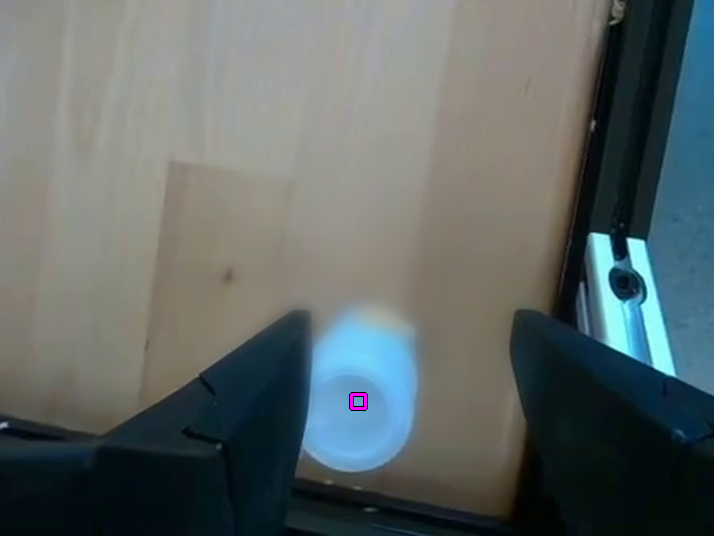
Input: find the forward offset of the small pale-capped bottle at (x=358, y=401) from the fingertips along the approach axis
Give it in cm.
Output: 1.3
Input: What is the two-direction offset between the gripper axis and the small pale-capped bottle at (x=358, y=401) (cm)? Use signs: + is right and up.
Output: [-1.0, -2.6]
